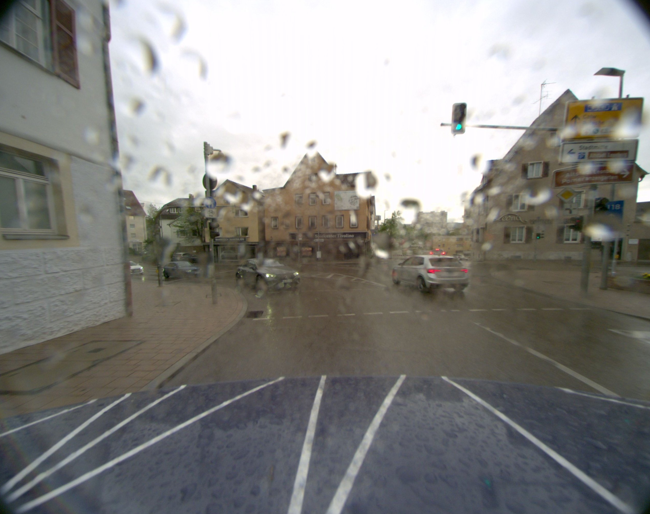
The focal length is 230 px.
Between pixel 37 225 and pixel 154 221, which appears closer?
pixel 37 225

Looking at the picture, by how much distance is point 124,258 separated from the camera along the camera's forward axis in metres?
5.75

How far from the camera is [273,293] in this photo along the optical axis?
1043cm

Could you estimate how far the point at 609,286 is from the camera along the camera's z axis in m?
9.34

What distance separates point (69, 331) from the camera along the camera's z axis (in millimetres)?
4617

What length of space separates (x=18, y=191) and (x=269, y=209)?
27925mm

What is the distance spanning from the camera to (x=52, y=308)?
4.34 meters

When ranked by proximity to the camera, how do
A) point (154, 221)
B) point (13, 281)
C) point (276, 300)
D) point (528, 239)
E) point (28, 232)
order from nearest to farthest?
point (13, 281), point (28, 232), point (276, 300), point (154, 221), point (528, 239)

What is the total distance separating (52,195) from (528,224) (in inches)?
1257

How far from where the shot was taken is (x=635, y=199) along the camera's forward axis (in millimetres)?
20882

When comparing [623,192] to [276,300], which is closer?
[276,300]

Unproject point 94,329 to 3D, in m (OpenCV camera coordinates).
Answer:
(-5.07, 1.58, 5.12)

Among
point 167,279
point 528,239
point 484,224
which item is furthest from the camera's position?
point 484,224

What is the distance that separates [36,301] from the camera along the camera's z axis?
161 inches

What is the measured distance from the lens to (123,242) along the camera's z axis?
5721 millimetres

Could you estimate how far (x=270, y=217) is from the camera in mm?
31459

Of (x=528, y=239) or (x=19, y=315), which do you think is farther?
(x=528, y=239)

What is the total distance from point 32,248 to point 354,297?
8.12 m

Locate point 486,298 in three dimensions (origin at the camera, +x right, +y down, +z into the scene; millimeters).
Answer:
(5345, 1384, 7763)

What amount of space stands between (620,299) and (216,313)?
13.3 meters

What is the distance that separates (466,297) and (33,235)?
430 inches

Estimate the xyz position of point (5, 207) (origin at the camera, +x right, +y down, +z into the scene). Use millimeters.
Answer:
(-5352, -822, 3912)

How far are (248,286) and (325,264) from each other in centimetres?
1220
